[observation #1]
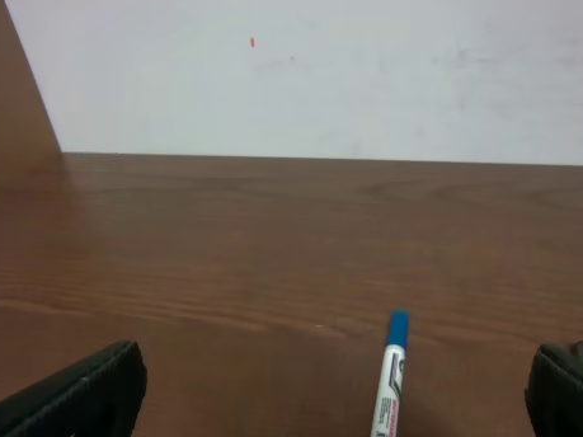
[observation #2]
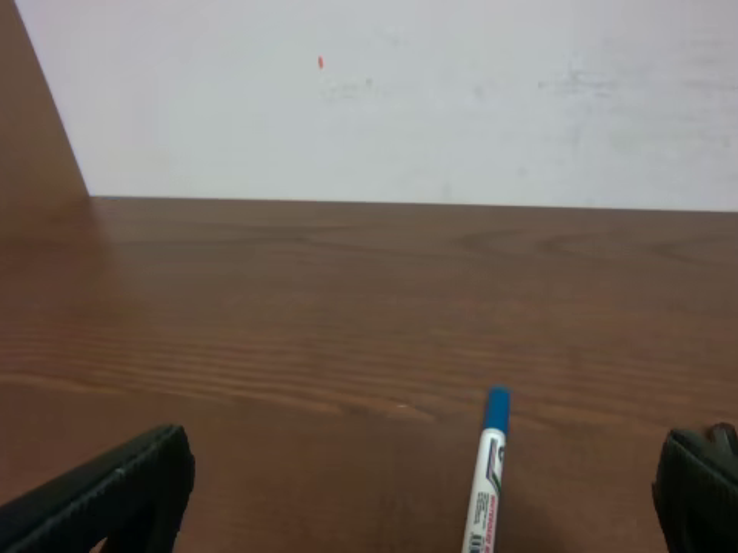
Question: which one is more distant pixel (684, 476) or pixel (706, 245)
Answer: pixel (706, 245)

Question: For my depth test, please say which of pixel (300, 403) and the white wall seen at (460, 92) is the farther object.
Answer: white wall seen at (460, 92)

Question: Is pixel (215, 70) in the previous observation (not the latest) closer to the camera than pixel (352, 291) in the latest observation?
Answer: No

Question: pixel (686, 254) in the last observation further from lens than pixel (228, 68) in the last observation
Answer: No

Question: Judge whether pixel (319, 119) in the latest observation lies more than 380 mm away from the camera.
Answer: Yes

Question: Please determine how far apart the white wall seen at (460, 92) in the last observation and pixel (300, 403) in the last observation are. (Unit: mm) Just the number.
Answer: 395

